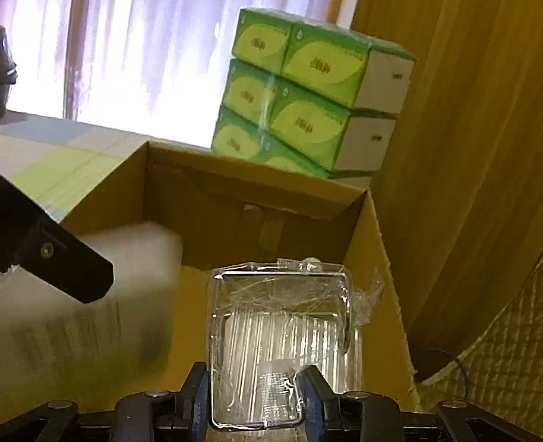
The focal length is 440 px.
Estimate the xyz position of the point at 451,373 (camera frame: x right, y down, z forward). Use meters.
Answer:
(0.364, 0.295, 0.801)

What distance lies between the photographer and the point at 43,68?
147.3 cm

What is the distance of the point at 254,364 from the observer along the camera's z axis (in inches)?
5.31

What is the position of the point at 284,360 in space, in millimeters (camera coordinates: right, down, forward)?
(4, 44, 136)

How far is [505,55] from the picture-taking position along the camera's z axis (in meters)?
0.616

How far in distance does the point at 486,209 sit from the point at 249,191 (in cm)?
53.6

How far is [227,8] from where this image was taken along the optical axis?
1.394 m

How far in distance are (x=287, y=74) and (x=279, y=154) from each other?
0.109 m

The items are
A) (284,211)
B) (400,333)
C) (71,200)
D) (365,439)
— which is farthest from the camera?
(71,200)

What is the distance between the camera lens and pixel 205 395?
11.5 cm

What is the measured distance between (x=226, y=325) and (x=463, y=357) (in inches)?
31.19

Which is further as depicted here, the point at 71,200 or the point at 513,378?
the point at 513,378

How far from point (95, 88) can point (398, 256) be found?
50.86 inches

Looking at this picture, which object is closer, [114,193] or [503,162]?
[114,193]

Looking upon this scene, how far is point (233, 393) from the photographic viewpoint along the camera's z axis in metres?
0.128

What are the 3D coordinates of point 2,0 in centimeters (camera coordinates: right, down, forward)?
(-104.2, -90.6, 137.1)

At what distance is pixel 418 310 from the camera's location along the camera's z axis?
86.4 centimetres

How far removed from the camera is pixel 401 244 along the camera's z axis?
31.36 inches

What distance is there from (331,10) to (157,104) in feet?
2.795

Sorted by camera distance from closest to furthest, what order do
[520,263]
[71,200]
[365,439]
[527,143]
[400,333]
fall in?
[365,439] → [400,333] → [71,200] → [527,143] → [520,263]

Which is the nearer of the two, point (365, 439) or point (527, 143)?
point (365, 439)

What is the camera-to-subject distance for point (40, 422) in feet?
0.254

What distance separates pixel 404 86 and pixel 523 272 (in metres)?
0.514
